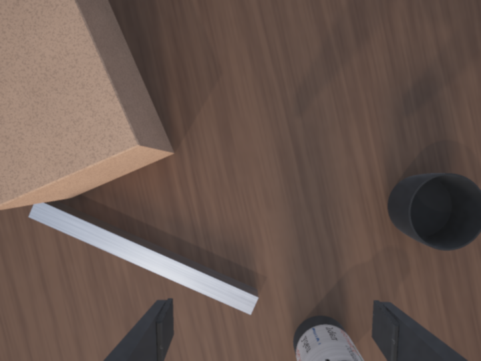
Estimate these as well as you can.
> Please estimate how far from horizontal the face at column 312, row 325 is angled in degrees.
89°
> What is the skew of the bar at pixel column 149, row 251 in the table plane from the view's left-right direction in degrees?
24°
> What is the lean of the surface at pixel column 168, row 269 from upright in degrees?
90°
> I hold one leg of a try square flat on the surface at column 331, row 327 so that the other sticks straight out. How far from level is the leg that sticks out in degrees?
1°
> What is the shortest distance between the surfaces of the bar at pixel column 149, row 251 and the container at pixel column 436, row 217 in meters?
0.12 metres
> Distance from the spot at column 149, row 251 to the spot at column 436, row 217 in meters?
0.23 metres
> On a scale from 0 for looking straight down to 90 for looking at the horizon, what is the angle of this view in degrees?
2°
